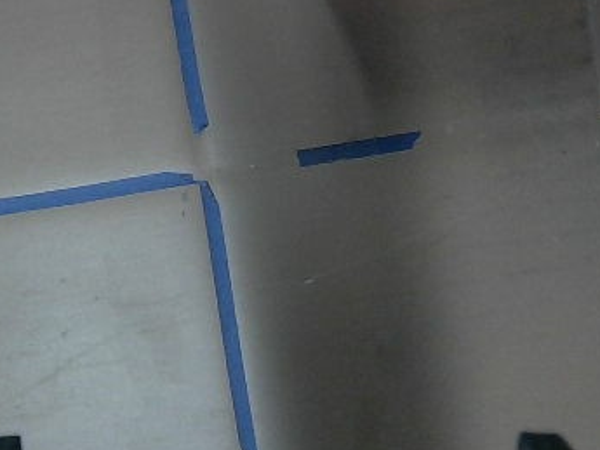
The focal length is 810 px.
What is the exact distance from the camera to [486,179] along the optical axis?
494 mm

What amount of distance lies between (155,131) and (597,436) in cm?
32.2

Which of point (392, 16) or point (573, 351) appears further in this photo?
point (573, 351)

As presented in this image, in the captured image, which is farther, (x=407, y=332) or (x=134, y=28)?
(x=407, y=332)

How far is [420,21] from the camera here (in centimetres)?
48.0

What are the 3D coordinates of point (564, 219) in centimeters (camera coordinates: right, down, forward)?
(15.5, -0.4, 50.0)

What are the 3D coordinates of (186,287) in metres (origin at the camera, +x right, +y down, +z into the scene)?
(-0.069, 0.038, 0.489)

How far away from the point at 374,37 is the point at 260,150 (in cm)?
9.6

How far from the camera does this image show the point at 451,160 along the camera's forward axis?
0.491m

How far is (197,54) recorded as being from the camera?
0.473 m

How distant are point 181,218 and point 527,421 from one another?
0.789ft

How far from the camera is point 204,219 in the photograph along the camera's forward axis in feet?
1.591

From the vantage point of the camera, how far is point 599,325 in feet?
1.669

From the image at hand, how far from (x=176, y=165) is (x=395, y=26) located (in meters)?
0.155

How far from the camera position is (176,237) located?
0.485m

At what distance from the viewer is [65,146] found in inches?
18.66

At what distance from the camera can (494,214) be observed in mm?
496

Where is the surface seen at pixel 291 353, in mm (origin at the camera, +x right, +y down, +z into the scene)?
(-6, 77, 498)

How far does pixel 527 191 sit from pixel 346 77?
0.416 feet

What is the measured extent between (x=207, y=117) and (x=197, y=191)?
0.046 m

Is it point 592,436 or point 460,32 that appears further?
point 592,436
